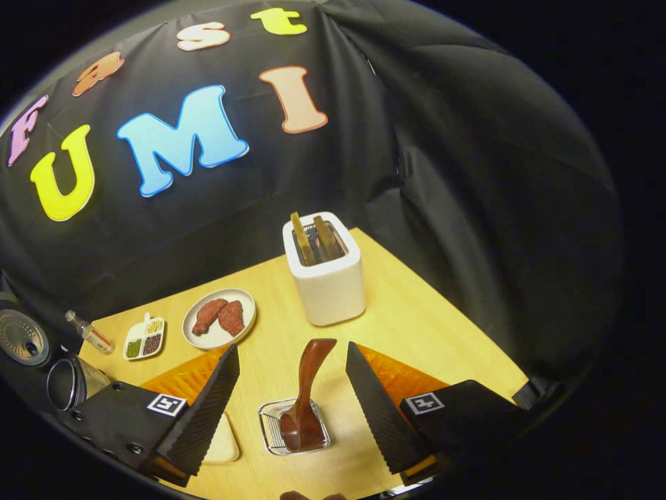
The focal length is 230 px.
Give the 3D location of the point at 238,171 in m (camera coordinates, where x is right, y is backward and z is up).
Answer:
(-0.267, -0.576, 0.266)

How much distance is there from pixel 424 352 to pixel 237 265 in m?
0.63

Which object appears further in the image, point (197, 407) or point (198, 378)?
point (198, 378)

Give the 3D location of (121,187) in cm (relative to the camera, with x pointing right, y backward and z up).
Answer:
(-60.5, -41.2, 22.4)

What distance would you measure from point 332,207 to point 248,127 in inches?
16.36

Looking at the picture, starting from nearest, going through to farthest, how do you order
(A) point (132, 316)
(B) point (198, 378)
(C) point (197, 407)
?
1. (C) point (197, 407)
2. (B) point (198, 378)
3. (A) point (132, 316)

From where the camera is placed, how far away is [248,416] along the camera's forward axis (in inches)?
9.91

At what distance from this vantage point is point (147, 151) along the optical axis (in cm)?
41.2

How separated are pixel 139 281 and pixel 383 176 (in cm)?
96.7

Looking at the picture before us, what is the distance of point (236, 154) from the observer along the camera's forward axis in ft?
1.81

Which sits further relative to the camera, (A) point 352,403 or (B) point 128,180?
(B) point 128,180

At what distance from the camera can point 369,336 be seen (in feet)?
1.25

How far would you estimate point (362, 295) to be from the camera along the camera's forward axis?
398 millimetres

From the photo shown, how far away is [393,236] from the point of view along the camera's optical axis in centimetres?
82.8

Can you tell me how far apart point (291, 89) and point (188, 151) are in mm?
384

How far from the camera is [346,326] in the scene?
40.9 cm

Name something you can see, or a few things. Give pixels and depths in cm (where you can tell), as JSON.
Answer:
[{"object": "wooden spoon", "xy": [306, 379], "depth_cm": 19.3}, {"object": "white toaster", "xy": [329, 278], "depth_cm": 34.3}, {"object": "wooden table", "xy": [402, 319], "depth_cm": 39.9}, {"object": "wire chopstick holder", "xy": [271, 423]}, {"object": "cooker", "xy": [67, 382]}, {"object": "small bottle", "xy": [89, 332]}]

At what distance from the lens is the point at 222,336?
409 millimetres
